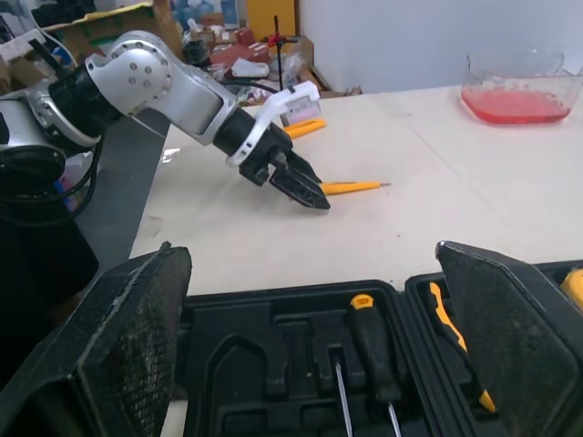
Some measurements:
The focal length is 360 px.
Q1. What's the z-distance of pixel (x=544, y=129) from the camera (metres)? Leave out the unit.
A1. 0.540

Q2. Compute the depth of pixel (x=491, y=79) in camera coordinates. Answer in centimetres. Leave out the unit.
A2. 58.1

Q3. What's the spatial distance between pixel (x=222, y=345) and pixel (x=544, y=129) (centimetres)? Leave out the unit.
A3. 57.0

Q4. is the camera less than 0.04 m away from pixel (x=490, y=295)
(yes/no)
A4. no

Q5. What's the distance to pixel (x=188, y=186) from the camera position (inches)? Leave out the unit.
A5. 17.9

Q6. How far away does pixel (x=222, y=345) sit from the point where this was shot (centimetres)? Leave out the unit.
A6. 25.3

